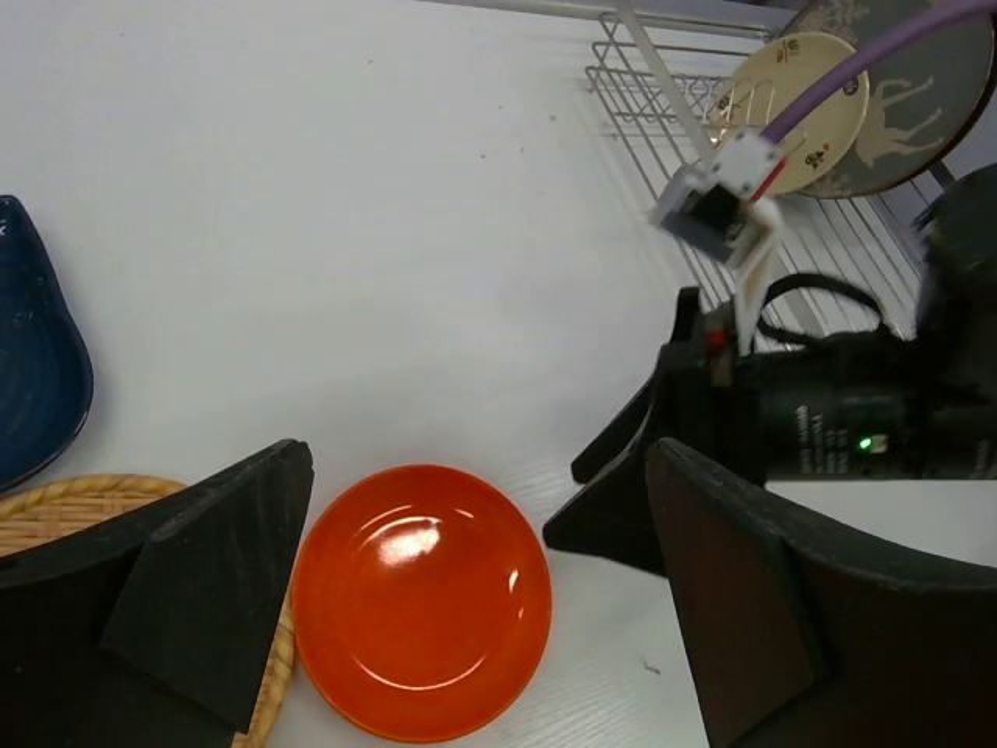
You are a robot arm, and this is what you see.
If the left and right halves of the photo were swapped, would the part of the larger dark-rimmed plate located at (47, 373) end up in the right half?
yes
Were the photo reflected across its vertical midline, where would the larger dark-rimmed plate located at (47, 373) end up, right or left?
right
